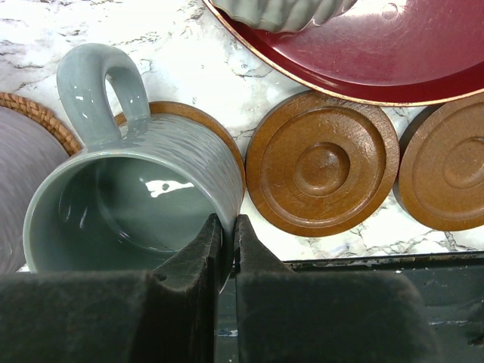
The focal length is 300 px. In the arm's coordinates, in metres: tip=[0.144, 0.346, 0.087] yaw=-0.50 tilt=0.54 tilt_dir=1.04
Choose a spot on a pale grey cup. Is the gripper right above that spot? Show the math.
Pale grey cup: at (130, 200)
Where the gripper would land: (232, 222)
Gap right in the picture ≈ -0.060 m
Gap up in the picture ≈ 0.002 m
Picture right, in the arm's axes = (cos(yaw), sin(yaw)) = (cos(-0.50), sin(-0.50)) = (0.878, -0.479)
Picture up, in the arm's axes = (-sin(yaw), cos(yaw)) = (0.479, 0.878)
Move = gap right · picture right + gap up · picture up = -0.060 · (0.878, -0.479) + 0.002 · (0.479, 0.878) = (-0.052, 0.030) m
New position = tip + move = (0.144, 0.346) + (-0.052, 0.030) = (0.092, 0.376) m
Length of the move = √((-0.052)² + 0.030²) = 0.060 m
Lined up (within 0.02 m)? 0.060 ≥ 0.02, so no
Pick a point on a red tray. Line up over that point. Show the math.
Red tray: at (397, 52)
Where the gripper would land: (232, 222)
Gap right in the picture ≈ 0.107 m
Gap up in the picture ≈ 0.084 m
Picture right, in the arm's axes = (cos(yaw), sin(yaw)) = (cos(-0.50), sin(-0.50)) = (0.878, -0.479)
Picture up, in the arm's axes = (-sin(yaw), cos(yaw)) = (0.479, 0.878)
Move = gap right · picture right + gap up · picture up = 0.107 · (0.878, -0.479) + 0.084 · (0.479, 0.878) = (0.134, 0.022) m
New position = tip + move = (0.144, 0.346) + (0.134, 0.022) = (0.278, 0.368) m
Length of the move = √(0.134² + 0.022²) = 0.136 m
Lined up before moving (within 0.02 m)? 0.136 ≥ 0.02, so no
